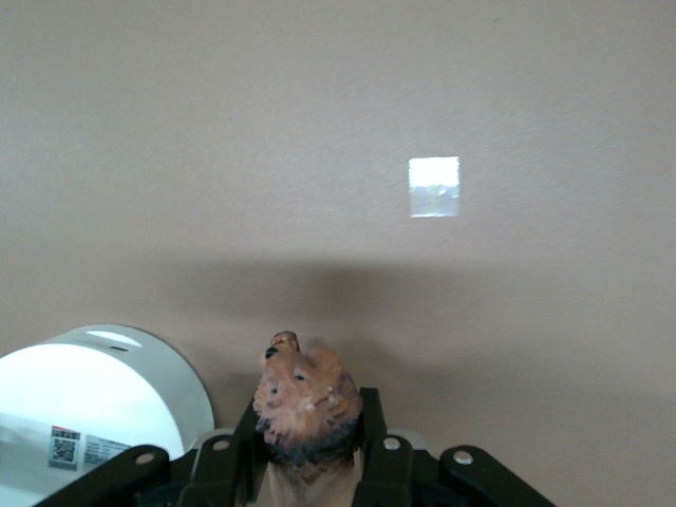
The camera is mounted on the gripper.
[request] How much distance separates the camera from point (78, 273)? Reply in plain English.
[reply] 0.222 meters or so.
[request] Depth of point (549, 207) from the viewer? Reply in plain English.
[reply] The camera is 0.204 meters from point (549, 207).
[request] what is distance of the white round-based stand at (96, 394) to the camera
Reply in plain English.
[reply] Somewhere near 0.192 meters.
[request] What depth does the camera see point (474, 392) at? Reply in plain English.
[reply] I'd estimate 0.215 meters.
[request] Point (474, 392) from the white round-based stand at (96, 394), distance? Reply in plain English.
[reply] About 0.187 meters.
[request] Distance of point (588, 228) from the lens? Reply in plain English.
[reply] Estimated at 0.204 meters.
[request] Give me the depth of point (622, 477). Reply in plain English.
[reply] 0.214 meters.
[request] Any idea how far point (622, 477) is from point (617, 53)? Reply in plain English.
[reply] roughly 0.216 meters
